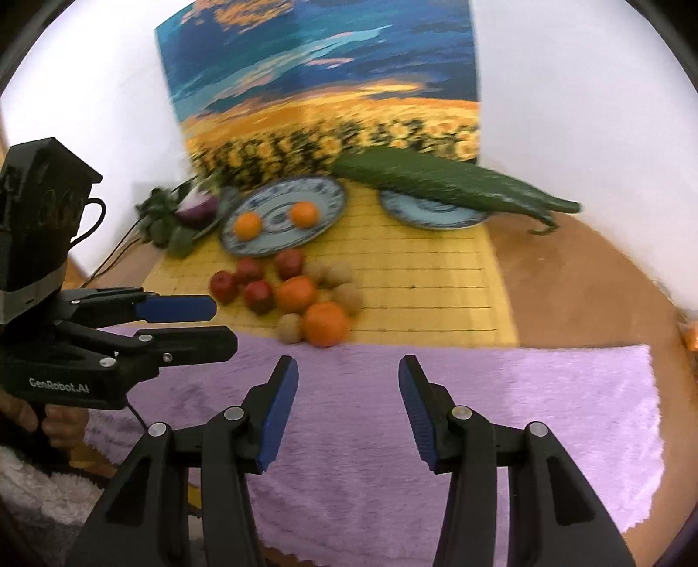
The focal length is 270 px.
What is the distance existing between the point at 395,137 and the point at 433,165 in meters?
0.10

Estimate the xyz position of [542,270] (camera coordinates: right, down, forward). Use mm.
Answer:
(202, -23, 227)

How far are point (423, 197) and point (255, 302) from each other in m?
0.23

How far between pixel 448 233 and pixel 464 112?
188mm

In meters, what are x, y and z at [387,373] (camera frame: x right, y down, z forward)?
(0.027, 0.058, 0.184)

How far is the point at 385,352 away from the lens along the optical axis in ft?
0.64

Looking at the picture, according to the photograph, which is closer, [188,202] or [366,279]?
[366,279]

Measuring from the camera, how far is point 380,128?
12.85 inches

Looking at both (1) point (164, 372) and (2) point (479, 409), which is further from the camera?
(1) point (164, 372)

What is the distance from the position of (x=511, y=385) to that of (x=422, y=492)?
0.316ft

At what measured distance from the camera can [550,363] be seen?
6.32 inches

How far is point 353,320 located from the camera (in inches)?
8.87

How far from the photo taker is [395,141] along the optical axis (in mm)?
337

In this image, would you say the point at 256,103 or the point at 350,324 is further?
the point at 256,103

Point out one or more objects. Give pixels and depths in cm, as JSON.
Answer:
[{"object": "yellow gridded mat", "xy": [418, 279], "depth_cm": 24.1}]

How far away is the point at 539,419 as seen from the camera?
13.7 centimetres

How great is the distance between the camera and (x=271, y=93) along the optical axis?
0.992 ft

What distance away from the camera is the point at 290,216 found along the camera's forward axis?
11.72 inches
